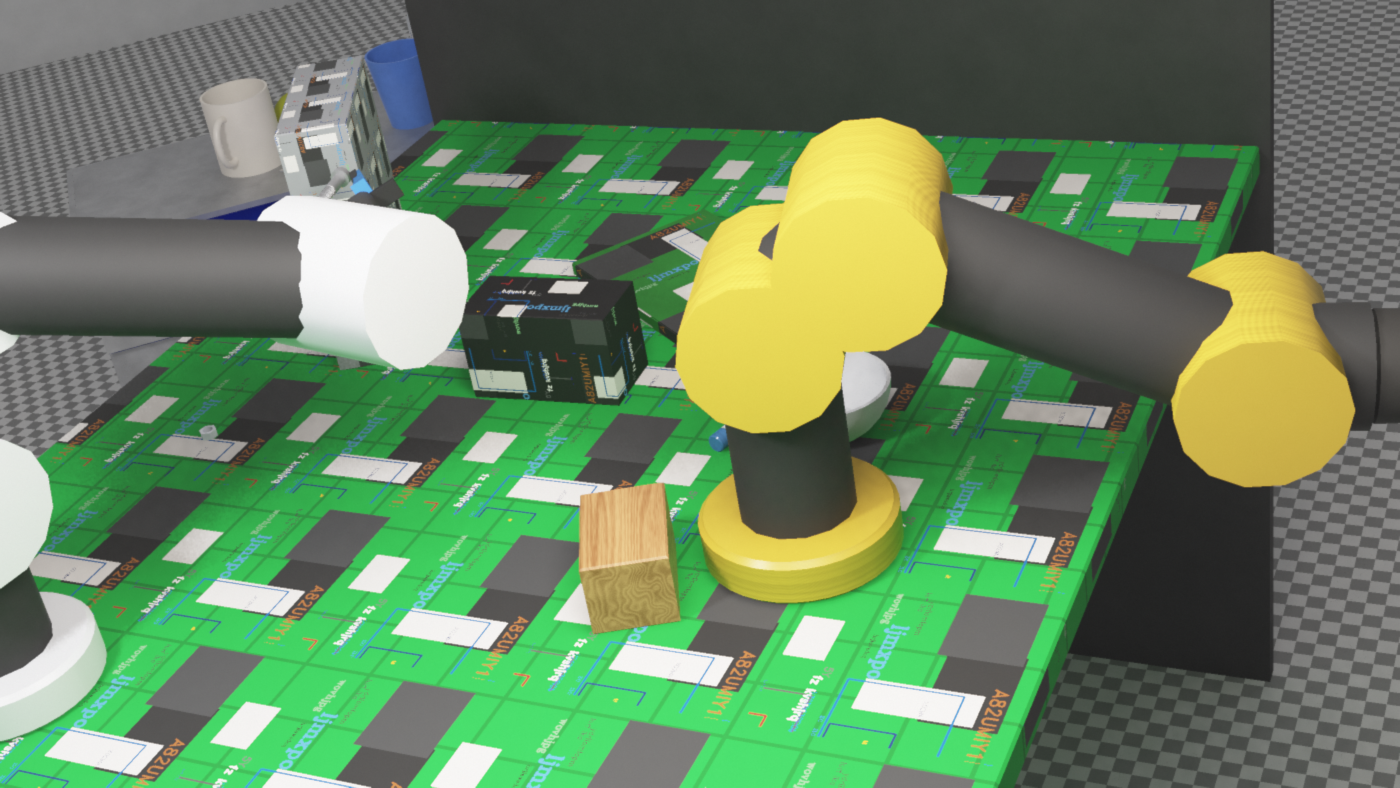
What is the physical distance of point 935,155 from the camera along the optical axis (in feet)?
4.10

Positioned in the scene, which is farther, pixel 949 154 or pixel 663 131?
pixel 663 131

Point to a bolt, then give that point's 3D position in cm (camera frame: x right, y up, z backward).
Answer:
(336, 182), at (-29.1, 16.9, -154.9)

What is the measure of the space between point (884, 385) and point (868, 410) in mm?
48

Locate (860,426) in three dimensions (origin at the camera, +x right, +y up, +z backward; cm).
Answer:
(12.0, -2.4, -144.0)

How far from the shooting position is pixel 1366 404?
3.949 ft

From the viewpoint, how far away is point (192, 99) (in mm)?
4257

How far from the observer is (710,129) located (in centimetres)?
203.1

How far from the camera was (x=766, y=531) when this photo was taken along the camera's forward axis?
1319 mm

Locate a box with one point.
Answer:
(553,339)

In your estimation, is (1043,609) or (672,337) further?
(672,337)

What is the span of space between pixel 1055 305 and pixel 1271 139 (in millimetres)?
702

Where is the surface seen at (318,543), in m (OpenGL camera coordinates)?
(-0.289, -0.113, -1.463)

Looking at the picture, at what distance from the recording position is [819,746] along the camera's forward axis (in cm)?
118.4

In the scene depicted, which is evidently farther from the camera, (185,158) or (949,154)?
(185,158)

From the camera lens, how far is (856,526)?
131.6cm

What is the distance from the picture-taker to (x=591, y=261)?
1.78 meters

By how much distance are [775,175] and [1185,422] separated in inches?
30.32

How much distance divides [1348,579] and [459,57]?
1.18 metres
